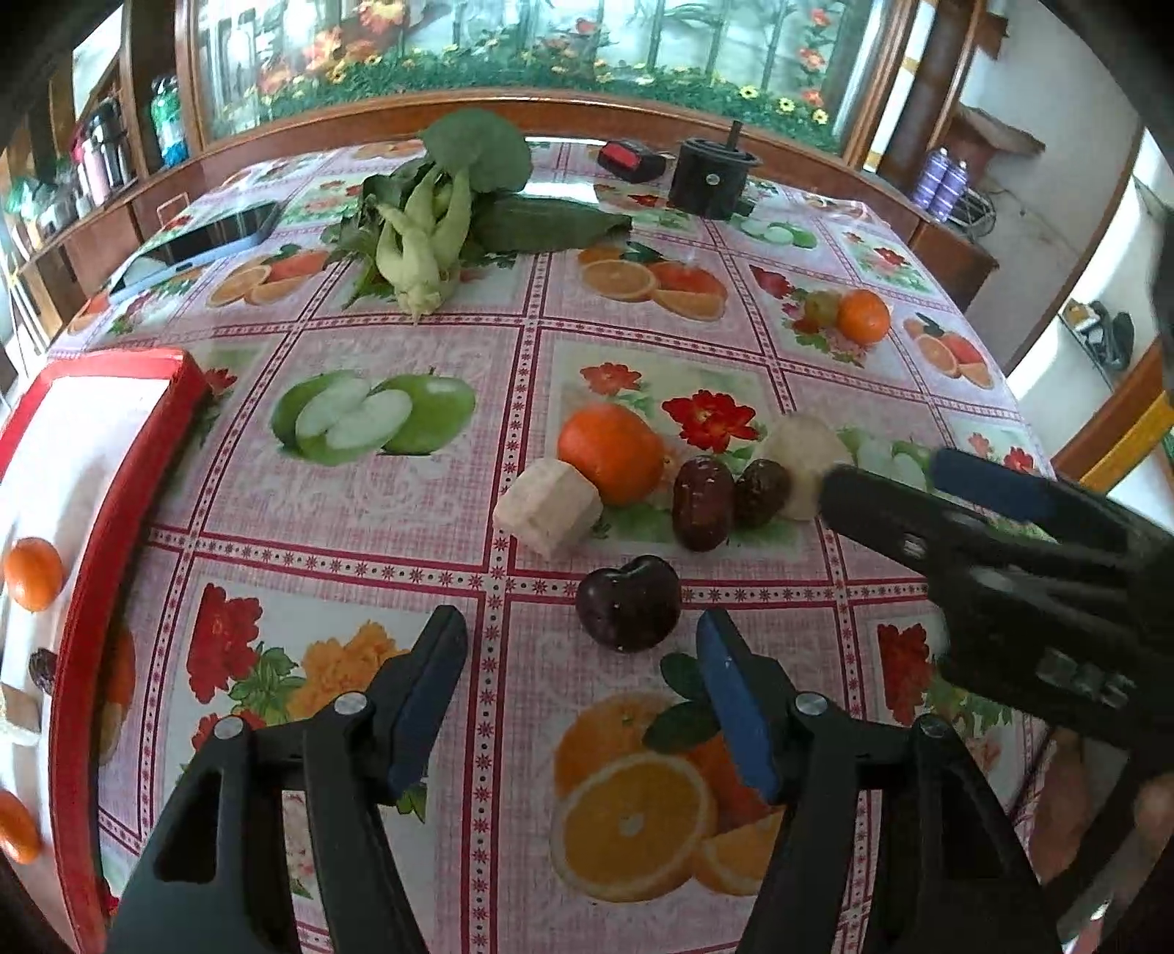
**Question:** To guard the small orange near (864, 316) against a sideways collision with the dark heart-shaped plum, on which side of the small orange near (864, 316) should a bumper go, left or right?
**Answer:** Left.

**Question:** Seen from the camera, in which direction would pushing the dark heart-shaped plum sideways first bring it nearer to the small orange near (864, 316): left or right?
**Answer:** Right.

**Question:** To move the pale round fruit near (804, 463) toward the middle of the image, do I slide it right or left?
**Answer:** Left.

